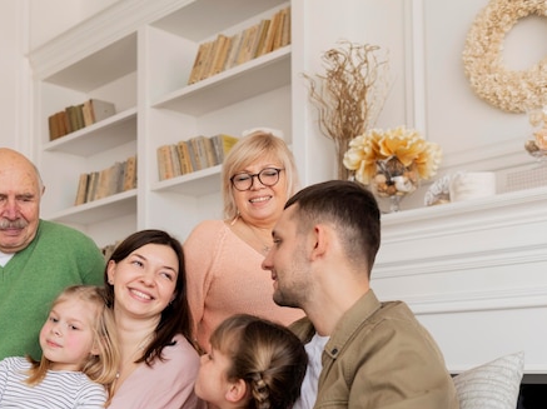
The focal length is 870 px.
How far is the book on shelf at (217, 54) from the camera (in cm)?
442.2
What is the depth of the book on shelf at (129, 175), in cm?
494.9
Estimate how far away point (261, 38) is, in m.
4.16
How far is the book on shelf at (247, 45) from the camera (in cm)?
426.2
